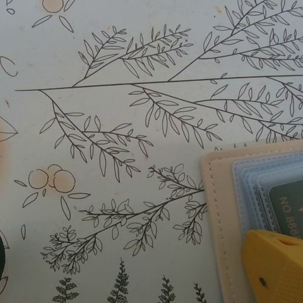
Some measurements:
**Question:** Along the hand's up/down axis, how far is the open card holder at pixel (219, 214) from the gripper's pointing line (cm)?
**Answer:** up: 0.6 centimetres

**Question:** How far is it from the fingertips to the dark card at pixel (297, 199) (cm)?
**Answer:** 6.8 centimetres

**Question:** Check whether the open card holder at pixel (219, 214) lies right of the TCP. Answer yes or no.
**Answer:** yes

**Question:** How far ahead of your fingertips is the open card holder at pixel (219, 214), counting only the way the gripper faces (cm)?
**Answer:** 1.0 centimetres

